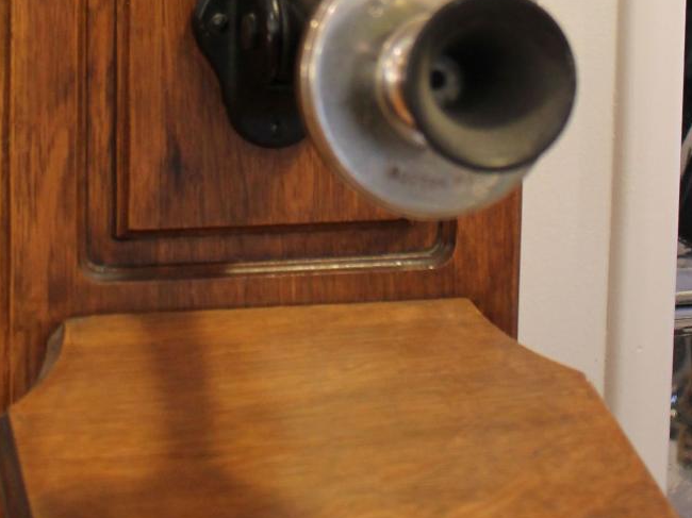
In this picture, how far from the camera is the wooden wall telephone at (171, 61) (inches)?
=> It's about 38.4 inches away.
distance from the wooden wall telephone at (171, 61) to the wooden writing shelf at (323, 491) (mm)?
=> Roughly 206 millimetres in a straight line.
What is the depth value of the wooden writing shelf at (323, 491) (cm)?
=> I'd estimate 85.4 centimetres.
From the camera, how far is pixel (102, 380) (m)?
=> Around 0.921 metres.
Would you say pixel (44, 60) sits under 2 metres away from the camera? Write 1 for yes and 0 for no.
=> 1
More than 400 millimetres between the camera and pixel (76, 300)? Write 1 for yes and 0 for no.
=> 1
